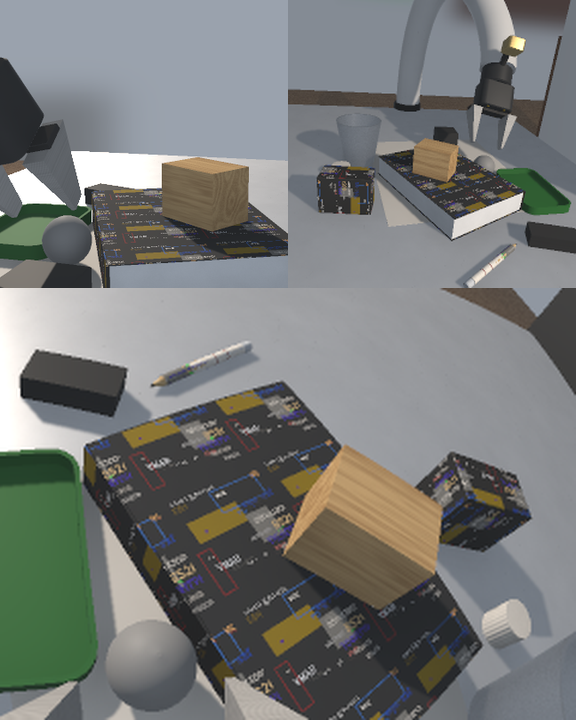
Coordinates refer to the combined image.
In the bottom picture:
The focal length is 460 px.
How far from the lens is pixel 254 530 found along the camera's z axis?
24.0cm

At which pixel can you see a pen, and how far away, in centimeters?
(203, 364), 34.2 centimeters

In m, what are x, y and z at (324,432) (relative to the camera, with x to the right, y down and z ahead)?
(0.024, -0.047, 0.306)

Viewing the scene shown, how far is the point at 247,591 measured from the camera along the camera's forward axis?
220 millimetres

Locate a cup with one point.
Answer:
(535,714)

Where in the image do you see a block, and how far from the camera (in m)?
(366, 530), 0.206 m

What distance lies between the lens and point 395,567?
217mm

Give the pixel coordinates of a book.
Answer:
[239, 586]

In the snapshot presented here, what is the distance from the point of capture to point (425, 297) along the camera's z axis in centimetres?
64.8

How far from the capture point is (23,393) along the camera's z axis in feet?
0.88

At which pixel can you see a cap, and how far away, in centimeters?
(507,624), 30.7 centimeters

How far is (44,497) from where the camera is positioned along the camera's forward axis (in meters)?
0.24

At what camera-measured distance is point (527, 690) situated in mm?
235

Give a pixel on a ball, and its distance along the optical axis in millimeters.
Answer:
(152, 665), 175 millimeters

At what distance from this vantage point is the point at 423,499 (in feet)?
0.77
